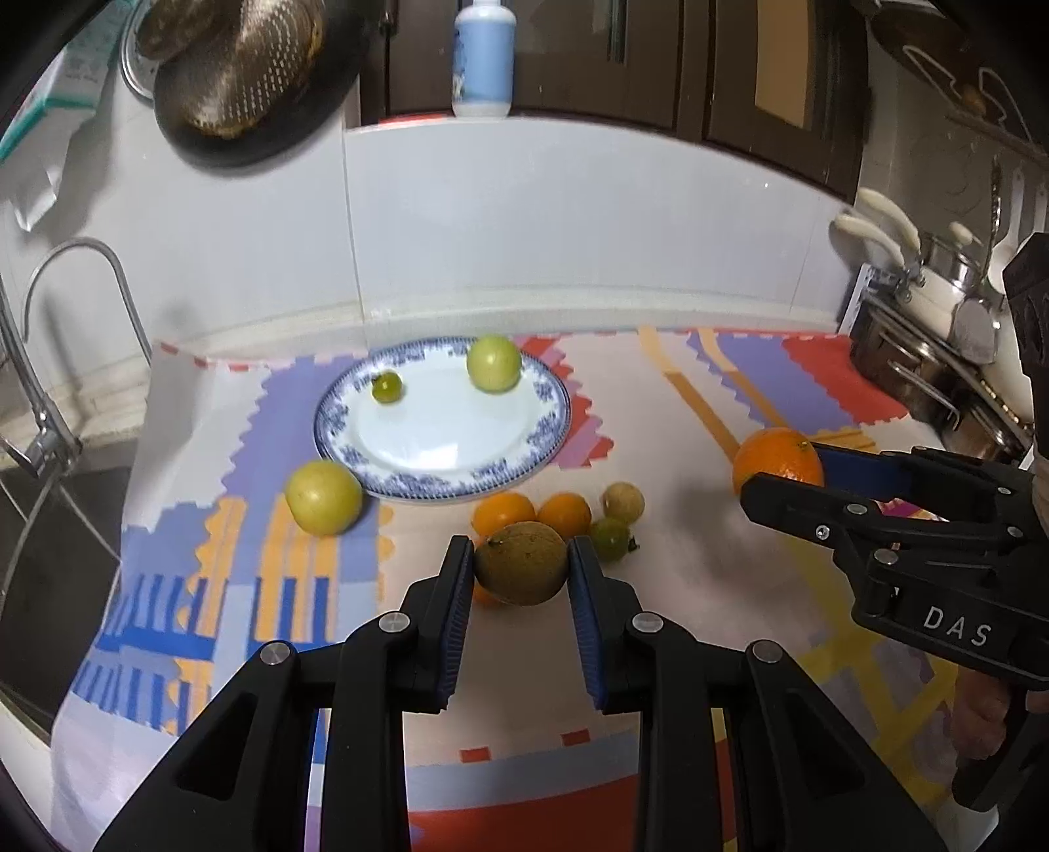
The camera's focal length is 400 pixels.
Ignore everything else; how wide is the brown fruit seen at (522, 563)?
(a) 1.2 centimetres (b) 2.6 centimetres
b
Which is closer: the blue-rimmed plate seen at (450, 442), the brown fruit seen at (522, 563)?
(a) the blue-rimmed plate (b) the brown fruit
b
